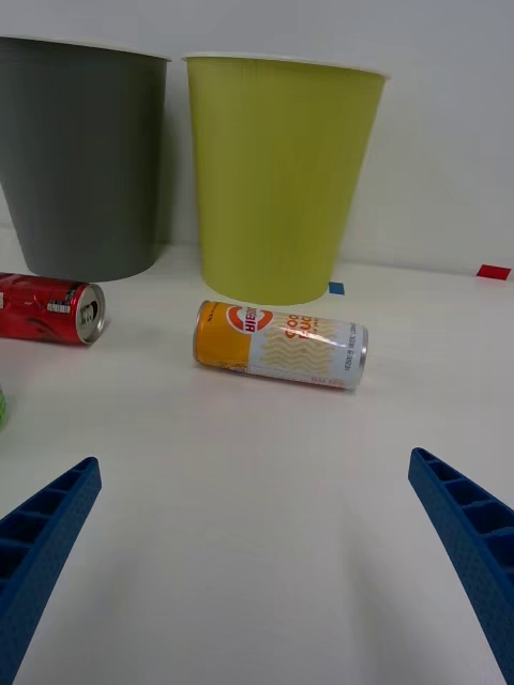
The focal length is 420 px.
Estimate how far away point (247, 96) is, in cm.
35.8
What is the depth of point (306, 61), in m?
0.336
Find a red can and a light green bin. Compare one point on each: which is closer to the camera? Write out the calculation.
Red can: at (27, 307), depth ≈ 34.3 cm
Light green bin: at (277, 167), depth ≈ 38.7 cm
Comparison: 34.3 < 38.7
Closer: red can
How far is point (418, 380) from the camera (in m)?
0.366
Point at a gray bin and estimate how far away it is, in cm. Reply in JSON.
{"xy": [79, 151], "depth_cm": 40.3}
